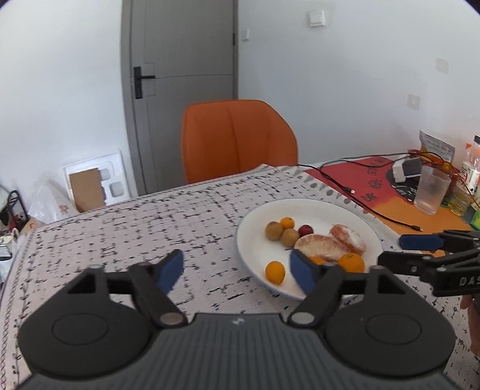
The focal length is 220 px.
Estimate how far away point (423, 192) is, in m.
0.41
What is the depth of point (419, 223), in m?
0.37
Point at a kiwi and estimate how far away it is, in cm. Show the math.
Location: (274, 230)
Edges: (274, 221), (274, 240)
Span in pixels = 240 − 221 = 19 px
Actual span ≈ 2.7 cm
Depth = focal length × actual span / span in pixels = 220 × 2.7 / 19 = 31.3 cm
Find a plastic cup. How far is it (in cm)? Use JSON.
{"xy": [427, 201], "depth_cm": 39.7}
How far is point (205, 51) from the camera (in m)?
1.38
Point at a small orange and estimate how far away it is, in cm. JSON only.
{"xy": [350, 262], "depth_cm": 24.1}
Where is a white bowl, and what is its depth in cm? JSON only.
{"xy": [257, 251], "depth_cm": 29.5}
